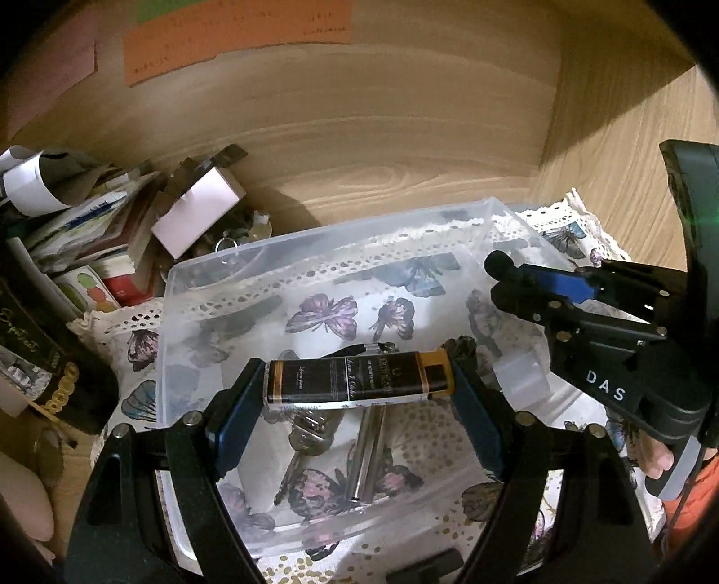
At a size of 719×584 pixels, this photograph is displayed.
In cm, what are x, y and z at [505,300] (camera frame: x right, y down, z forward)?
(9.0, 0.6, 15.3)

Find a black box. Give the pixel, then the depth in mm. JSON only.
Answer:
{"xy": [355, 380], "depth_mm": 105}

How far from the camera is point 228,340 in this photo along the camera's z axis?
0.20 m

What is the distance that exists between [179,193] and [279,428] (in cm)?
17.6

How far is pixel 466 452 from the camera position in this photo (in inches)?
5.54

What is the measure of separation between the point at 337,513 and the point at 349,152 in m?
0.30

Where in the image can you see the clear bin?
[323, 233]

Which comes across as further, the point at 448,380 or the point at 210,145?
the point at 210,145

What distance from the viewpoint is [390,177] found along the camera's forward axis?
0.30m

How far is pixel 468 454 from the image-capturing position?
0.457 ft

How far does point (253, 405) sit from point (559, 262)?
20.5cm

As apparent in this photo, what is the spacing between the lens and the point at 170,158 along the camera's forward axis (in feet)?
0.63

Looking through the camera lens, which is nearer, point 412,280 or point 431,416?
point 431,416

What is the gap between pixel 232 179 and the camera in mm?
208

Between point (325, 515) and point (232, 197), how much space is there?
0.716ft

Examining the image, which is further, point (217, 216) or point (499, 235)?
point (499, 235)

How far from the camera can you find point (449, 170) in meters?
0.31

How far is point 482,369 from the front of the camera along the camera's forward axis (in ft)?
0.60

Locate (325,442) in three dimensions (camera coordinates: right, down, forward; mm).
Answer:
(-20, 91, 146)
